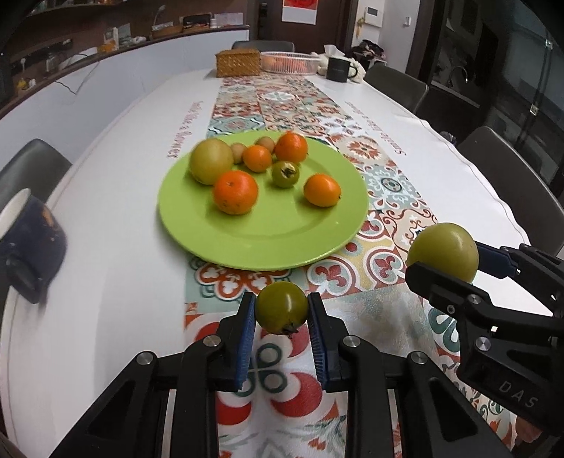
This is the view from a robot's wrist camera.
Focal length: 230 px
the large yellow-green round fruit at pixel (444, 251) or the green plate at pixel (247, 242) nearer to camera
The large yellow-green round fruit.
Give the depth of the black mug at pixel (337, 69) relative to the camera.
662 mm.
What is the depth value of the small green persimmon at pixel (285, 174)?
224 mm.
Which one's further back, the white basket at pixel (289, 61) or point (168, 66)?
Point (168, 66).
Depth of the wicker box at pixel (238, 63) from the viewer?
625 mm.
